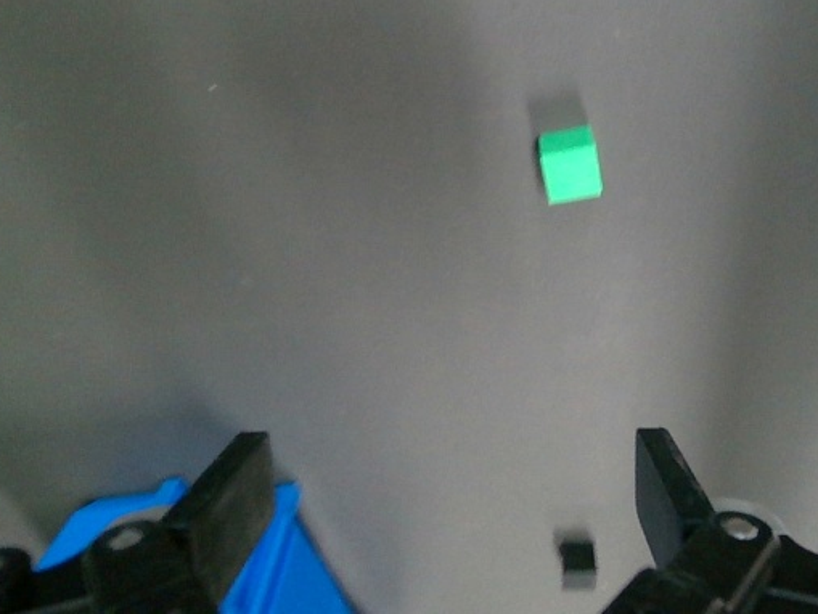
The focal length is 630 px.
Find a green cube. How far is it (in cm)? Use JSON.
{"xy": [571, 167], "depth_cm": 39.4}
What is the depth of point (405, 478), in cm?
61.0
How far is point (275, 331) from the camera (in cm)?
51.7
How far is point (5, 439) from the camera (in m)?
0.60
